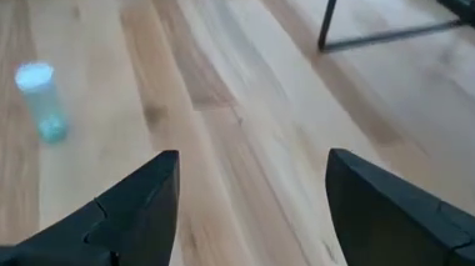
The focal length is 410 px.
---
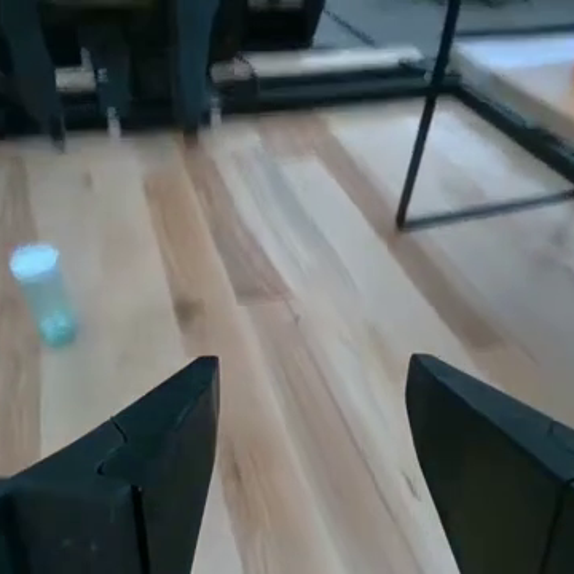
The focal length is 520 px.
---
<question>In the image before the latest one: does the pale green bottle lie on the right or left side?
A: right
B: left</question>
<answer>B</answer>
